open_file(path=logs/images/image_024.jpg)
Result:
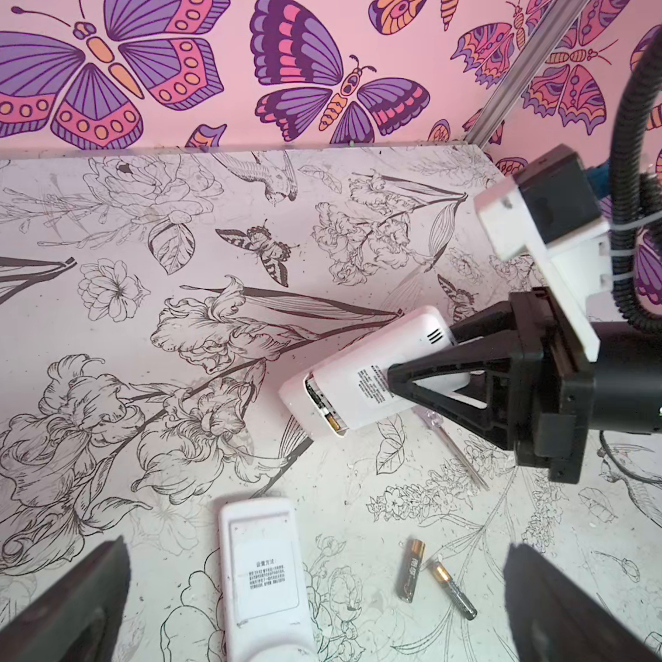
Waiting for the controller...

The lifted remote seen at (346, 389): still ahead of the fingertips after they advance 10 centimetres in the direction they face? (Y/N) Y
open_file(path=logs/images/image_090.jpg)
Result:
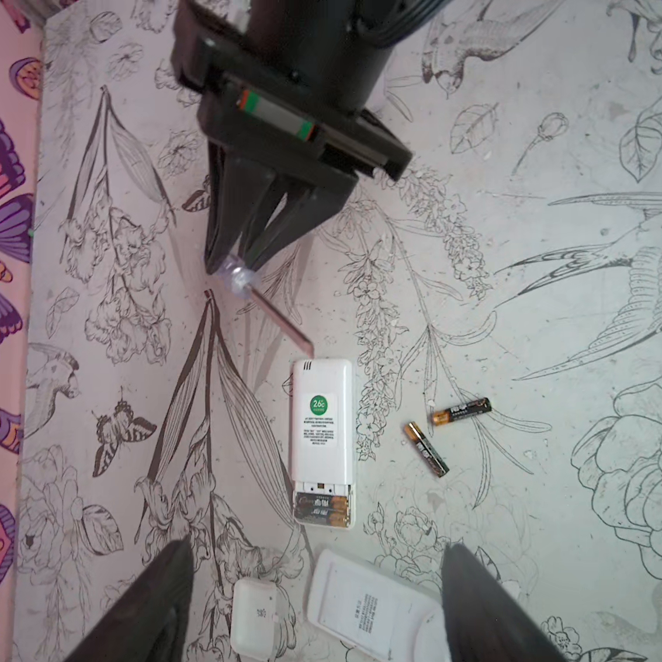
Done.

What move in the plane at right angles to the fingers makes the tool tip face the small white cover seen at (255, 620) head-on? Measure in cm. 4.7 centimetres to the left, 26.4 centimetres down
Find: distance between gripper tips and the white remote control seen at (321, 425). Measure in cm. 23.4 centimetres
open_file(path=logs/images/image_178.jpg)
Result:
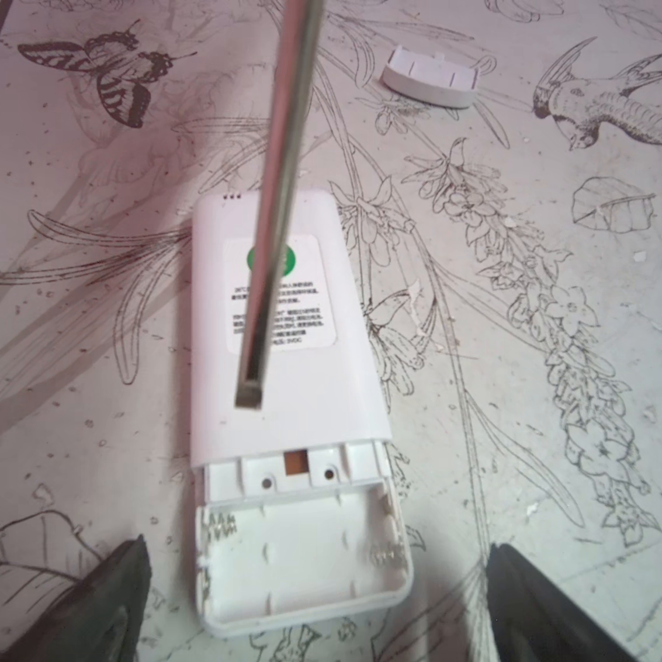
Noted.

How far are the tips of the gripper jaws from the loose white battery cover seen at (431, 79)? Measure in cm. 22.6 centimetres
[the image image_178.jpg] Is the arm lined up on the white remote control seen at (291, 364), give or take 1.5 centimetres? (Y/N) N
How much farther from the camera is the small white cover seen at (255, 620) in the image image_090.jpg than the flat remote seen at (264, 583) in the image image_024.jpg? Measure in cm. 7.8 centimetres
